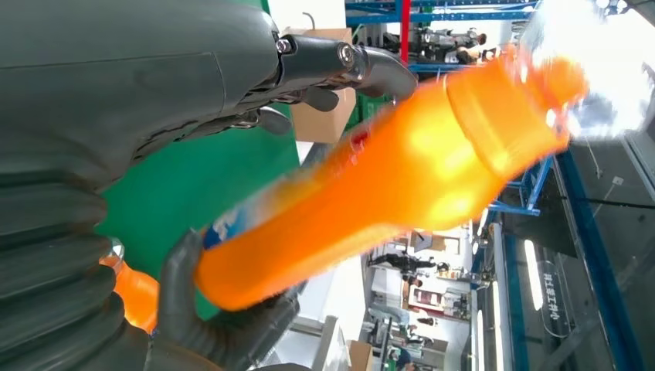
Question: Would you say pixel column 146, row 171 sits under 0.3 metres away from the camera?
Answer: No

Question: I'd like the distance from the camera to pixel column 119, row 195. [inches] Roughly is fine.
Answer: 15 inches

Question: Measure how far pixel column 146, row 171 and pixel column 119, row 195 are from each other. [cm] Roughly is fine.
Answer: 5 centimetres

